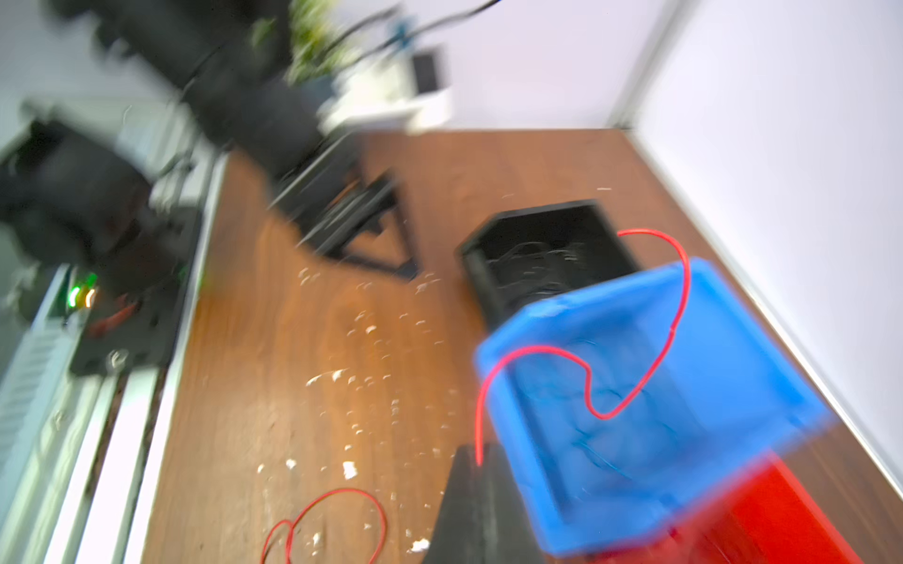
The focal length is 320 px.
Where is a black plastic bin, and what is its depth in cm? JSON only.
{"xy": [543, 251], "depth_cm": 43.9}
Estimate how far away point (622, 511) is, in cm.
20.1
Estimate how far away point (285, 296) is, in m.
0.353
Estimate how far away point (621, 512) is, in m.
0.201
